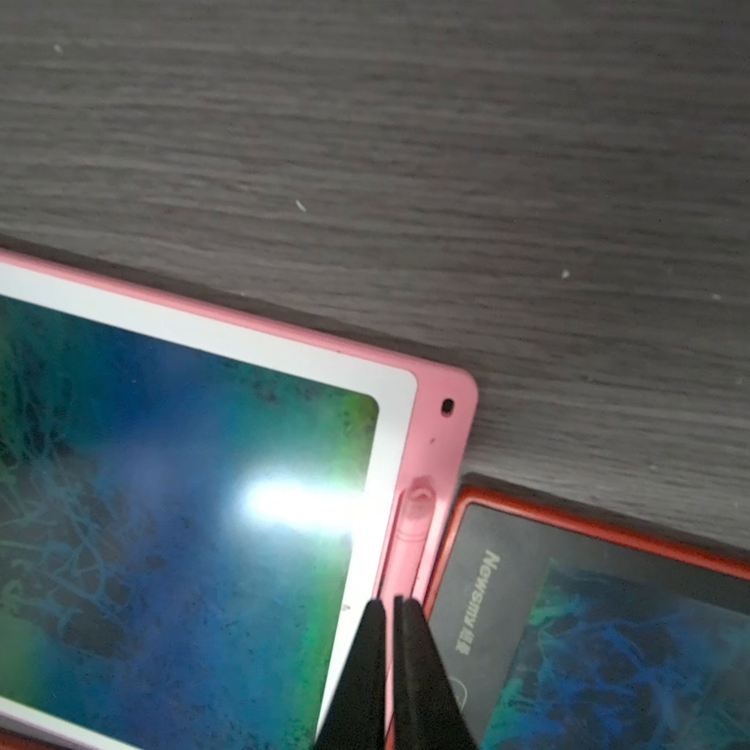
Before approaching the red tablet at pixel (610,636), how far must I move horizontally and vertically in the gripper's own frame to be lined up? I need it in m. 0.058 metres right, 0.029 metres down
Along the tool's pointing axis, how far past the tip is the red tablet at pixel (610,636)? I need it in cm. ~1.5 centimetres
